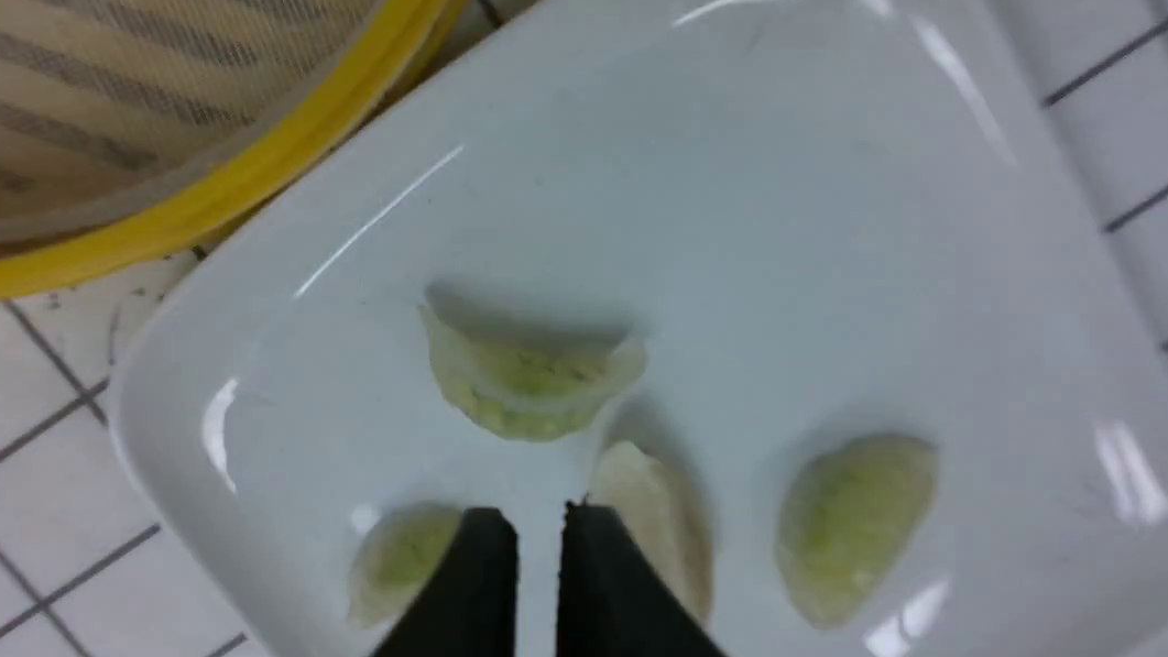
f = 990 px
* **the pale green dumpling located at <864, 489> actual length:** 5 cm
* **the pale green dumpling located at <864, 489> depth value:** 26 cm
